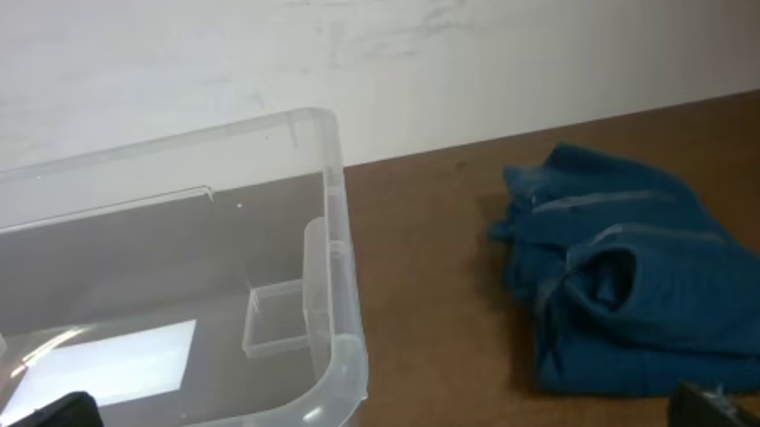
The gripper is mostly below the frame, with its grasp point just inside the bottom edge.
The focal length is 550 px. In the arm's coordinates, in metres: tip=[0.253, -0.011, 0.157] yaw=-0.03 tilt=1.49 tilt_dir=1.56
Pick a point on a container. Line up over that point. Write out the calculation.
Container: pixel (128, 273)
Going straight down, the gripper lands: below the image
Offset right in the image ≈ -0.212 m
Offset up in the image ≈ 0.282 m
Image right, in the arm's axes = (cos(yaw), sin(yaw)) = (cos(-0.03), sin(-0.03)) = (1.000, -0.030)
Image up, in the arm's axes = (-sin(yaw), cos(yaw)) = (0.030, 1.000)
Move = offset right × image right + offset up × image up = -0.212 × (1.000, -0.030) + 0.282 × (0.030, 1.000) = (-0.204, 0.288) m
New position = tip + move = (0.253, -0.011) + (-0.204, 0.288) = (0.049, 0.277) m
Distance to move = √((-0.204)² + 0.288²) = 0.353 m
Lined up to begin with (within 0.02 m)? 0.353 ≥ 0.02, so no
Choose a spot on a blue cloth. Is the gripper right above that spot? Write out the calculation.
Blue cloth: pixel (663, 306)
Going straight down, the gripper lands: below the image
Offset right in the image ≈ 0.126 m
Offset up in the image ≈ 0.145 m
Image right, in the arm's axes = (cos(yaw), sin(yaw)) = (cos(-0.03), sin(-0.03)) = (1.000, -0.030)
Image up, in the arm's axes = (-sin(yaw), cos(yaw)) = (0.030, 1.000)
Move = offset right × image right + offset up × image up = 0.126 × (1.000, -0.030) + 0.145 × (0.030, 1.000) = (0.130, 0.141) m
New position = tip + move = (0.253, -0.011) + (0.130, 0.141) = (0.383, 0.130) m
Distance to move = √(0.130² + 0.141²) = 0.192 m
Lined up (within 0.02 m)? 0.192 ≥ 0.02, so no
